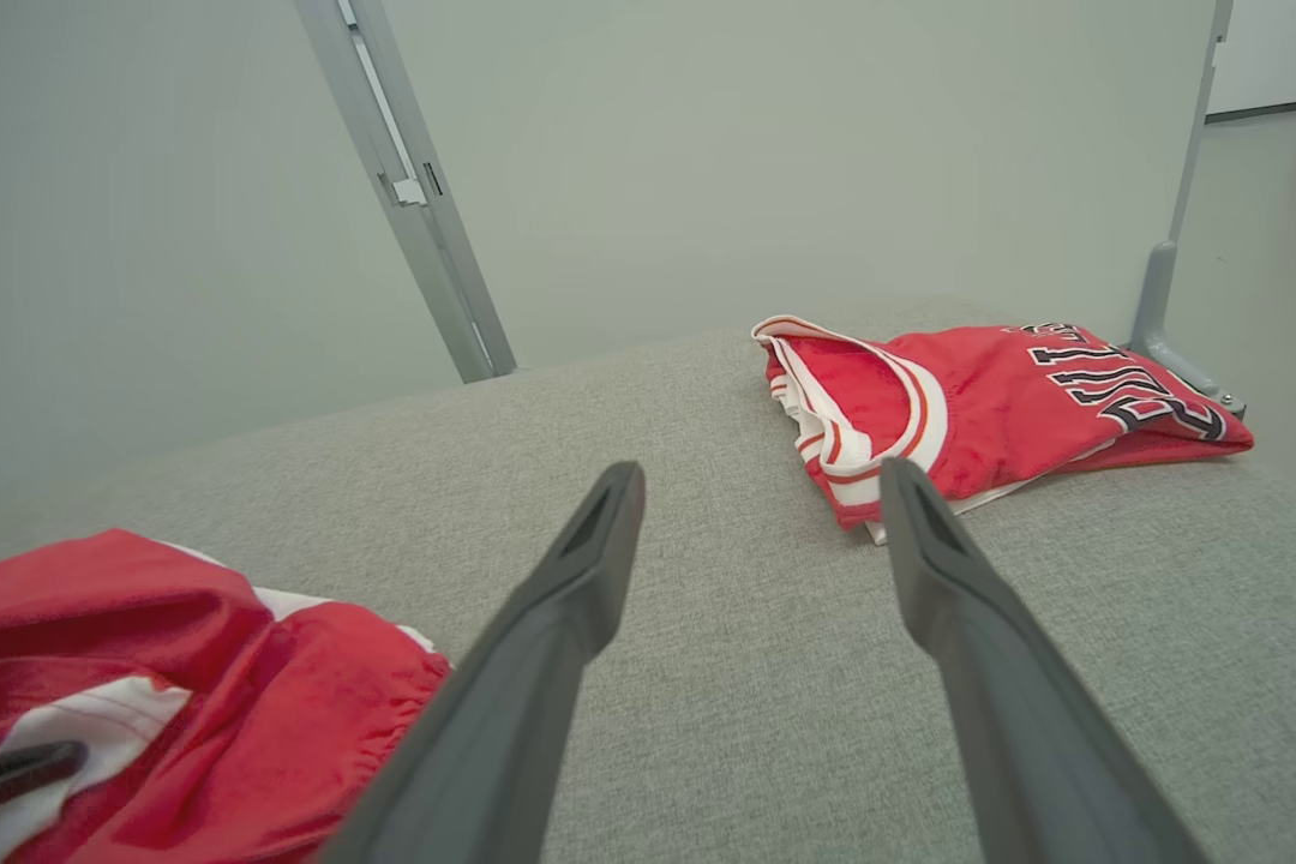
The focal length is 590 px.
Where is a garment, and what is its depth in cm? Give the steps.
Pixel: (1005, 403)
Edge pixels: (799, 427), (1252, 441)
Span in pixels = √((1252 - 799)² + (441 - 427)²) = 453 px
Real span ≈ 21.8 cm
Depth = focal length × real span / span in pixels = 590 × 21.8 / 453 = 28.4 cm
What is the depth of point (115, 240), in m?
0.622
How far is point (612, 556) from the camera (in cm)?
8.7
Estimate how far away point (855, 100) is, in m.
0.690
